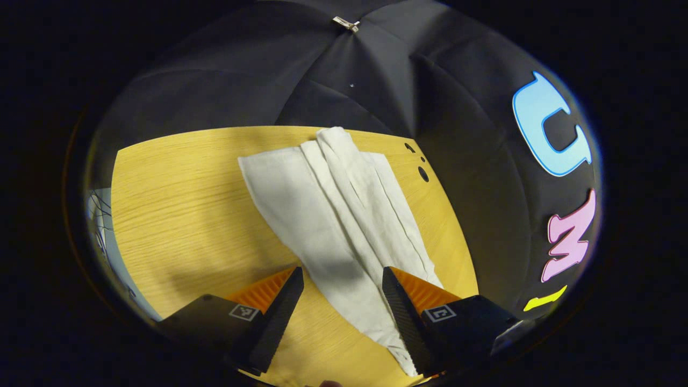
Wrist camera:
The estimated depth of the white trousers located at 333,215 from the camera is 6.9 in.
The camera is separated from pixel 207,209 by 4.1 in.
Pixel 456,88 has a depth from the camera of 12.4 in.
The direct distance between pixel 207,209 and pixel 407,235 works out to 9.9 in.
